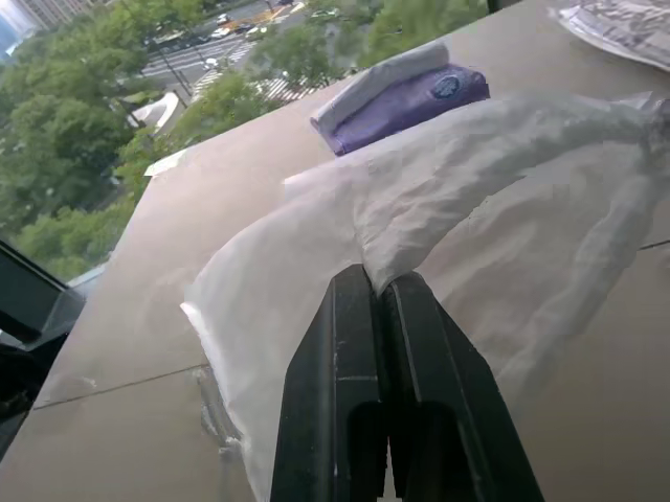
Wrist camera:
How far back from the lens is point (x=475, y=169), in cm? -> Estimated at 10.9 cm.
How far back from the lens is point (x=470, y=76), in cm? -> Estimated at 31.5 cm.
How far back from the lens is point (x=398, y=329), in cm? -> Estimated at 7.0 cm.
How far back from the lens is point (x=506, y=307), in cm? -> Estimated at 10.3 cm.
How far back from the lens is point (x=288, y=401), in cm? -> Estimated at 6.3 cm.
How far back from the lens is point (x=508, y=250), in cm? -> Estimated at 10.9 cm.
